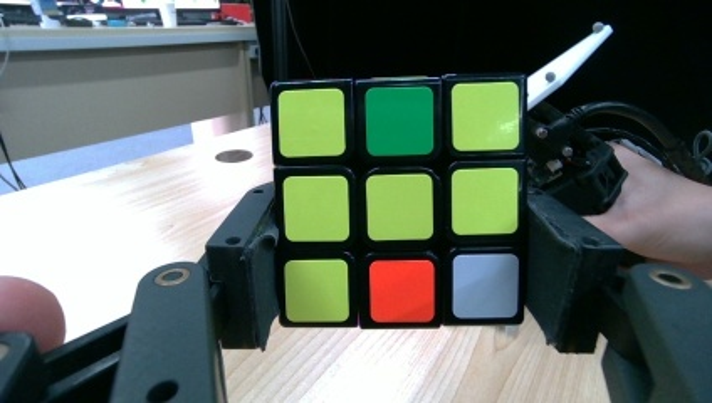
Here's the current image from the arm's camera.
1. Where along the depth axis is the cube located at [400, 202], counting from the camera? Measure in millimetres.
About 86 millimetres from the camera.
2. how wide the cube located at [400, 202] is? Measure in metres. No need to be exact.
0.06 metres wide.
